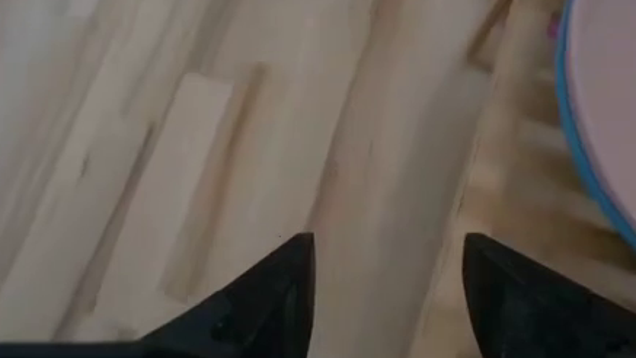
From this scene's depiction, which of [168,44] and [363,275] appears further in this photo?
[168,44]

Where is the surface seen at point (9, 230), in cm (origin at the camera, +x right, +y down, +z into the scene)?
(-23.9, 4.0, 38.2)

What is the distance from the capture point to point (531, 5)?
22.1 cm

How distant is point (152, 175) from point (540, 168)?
294mm

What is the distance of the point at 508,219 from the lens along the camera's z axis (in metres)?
0.201

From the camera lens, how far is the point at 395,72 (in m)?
0.395

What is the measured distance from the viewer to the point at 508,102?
212mm

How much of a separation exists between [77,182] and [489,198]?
0.323 metres

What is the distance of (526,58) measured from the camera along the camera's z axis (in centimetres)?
21.5

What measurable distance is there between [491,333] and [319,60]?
0.338 m

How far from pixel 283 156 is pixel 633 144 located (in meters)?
0.261

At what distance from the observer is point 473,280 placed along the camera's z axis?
3.79 inches

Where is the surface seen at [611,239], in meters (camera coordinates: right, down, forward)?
(0.130, 0.027, 0.198)

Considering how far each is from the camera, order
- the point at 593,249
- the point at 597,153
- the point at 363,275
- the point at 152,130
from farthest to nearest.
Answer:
the point at 152,130 → the point at 363,275 → the point at 593,249 → the point at 597,153

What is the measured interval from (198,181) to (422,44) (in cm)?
21.9

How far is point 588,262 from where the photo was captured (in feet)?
0.643

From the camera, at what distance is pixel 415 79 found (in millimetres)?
393

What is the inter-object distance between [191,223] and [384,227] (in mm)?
152

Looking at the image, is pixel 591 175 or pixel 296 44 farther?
pixel 296 44

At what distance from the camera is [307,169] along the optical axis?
1.251ft

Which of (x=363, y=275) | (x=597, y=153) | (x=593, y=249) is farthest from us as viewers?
(x=363, y=275)

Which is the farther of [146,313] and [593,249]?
[146,313]

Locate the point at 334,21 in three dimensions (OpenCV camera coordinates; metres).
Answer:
(0.014, -0.136, 0.405)
